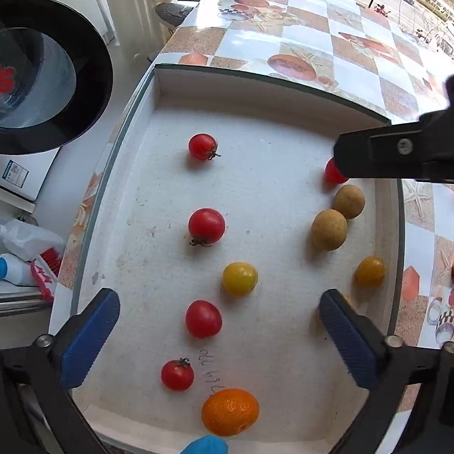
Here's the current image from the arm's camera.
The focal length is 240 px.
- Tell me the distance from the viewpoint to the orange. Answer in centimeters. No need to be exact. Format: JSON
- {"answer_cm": 11}
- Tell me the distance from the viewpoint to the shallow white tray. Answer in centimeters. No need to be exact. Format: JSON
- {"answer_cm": 18}
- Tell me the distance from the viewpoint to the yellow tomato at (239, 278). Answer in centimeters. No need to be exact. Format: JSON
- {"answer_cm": 14}
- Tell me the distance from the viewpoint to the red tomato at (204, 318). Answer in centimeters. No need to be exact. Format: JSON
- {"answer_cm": 13}
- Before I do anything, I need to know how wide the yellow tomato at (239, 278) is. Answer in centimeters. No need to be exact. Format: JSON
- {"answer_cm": 2}
